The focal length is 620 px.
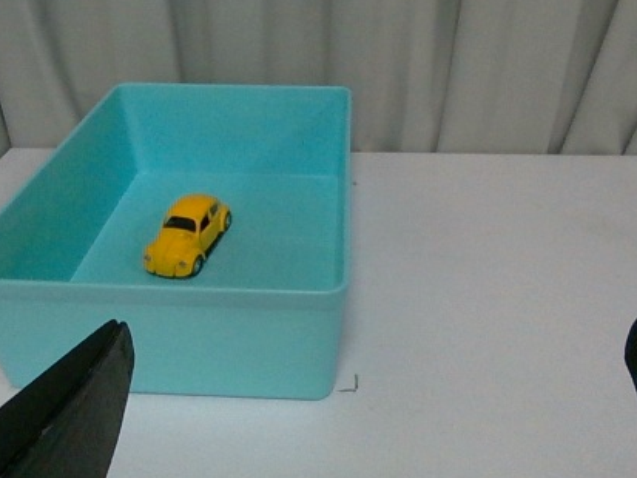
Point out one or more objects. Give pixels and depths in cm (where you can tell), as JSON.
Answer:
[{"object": "bin", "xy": [155, 343]}, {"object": "toy", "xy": [188, 238], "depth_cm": 50.4}]

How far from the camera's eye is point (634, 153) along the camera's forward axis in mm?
685

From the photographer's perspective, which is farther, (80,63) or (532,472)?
(80,63)

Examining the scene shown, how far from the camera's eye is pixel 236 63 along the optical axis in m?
0.62

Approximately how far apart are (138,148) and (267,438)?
0.36 m

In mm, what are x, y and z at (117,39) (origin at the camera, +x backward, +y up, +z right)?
(-595, 198, -199)

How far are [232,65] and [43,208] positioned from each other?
25.6 centimetres

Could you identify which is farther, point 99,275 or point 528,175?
point 528,175

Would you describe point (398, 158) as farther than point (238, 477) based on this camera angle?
Yes

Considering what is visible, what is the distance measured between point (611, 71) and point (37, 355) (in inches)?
22.85

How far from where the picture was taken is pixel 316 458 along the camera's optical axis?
1.243 ft

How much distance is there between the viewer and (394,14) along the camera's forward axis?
58.3cm

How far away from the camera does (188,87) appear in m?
0.58

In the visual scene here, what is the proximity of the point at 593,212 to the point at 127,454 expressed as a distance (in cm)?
48.1

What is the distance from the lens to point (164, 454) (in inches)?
14.91

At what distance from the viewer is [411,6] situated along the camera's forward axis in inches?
22.72

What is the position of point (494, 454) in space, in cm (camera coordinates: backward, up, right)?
(-38.2, -13.0, 10.7)

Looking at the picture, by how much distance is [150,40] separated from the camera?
59.5 cm
